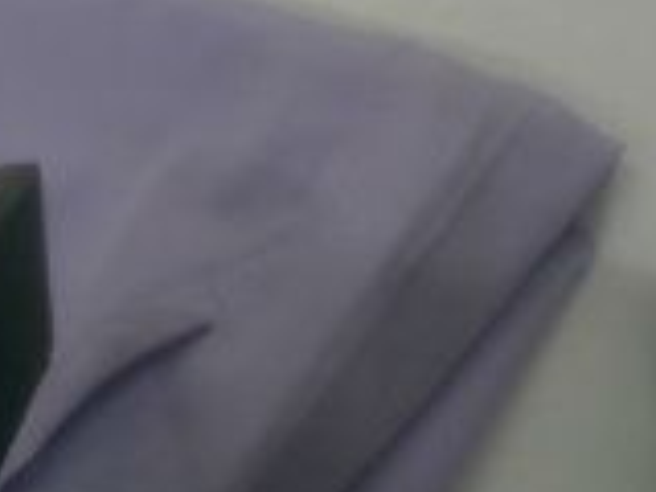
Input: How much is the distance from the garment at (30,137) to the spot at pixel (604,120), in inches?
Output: Around 3 inches.
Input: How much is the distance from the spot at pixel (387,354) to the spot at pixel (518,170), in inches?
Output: Around 1 inch.
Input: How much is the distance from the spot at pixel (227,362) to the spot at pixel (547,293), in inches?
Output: Around 2 inches.
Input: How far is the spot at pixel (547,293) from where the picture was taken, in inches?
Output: Around 5 inches.
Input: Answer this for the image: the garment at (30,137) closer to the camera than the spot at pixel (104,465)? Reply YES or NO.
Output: NO.
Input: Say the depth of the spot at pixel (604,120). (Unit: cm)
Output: Around 13 centimetres.
